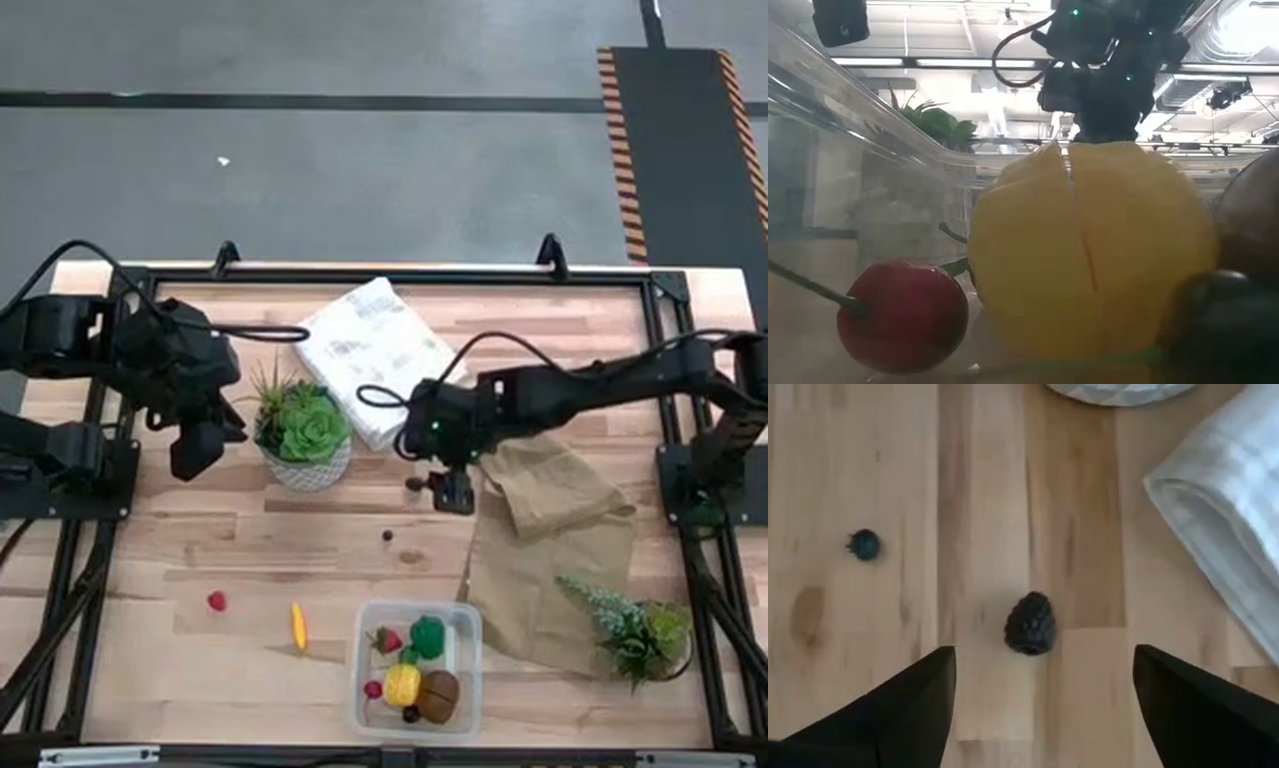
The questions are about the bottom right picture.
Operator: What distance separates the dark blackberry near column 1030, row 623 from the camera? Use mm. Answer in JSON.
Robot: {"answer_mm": 160}
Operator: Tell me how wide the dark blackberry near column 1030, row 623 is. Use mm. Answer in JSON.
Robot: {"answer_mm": 22}
